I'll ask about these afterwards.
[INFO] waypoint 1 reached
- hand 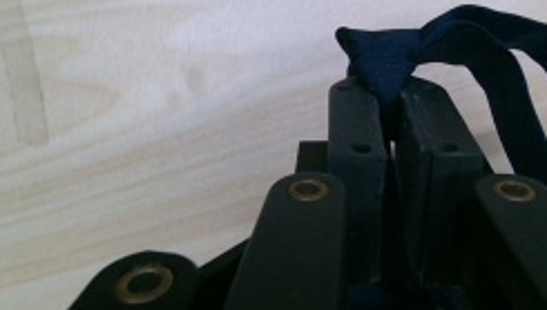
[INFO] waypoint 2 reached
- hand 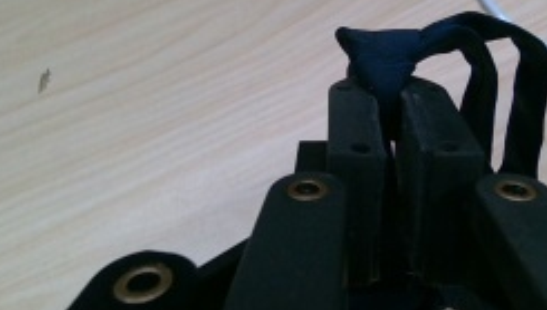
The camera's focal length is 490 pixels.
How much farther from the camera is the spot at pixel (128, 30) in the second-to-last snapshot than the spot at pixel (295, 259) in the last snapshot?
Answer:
10.1 cm
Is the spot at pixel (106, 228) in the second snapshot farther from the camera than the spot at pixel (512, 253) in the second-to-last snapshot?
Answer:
yes
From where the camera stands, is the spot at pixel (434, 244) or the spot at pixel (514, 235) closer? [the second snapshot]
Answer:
the spot at pixel (514, 235)
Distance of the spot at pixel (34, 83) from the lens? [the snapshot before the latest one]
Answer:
16.7 cm
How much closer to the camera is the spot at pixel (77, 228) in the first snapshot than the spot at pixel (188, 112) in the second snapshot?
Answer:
11.3 cm
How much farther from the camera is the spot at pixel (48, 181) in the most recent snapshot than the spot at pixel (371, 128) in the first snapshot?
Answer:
17.8 cm
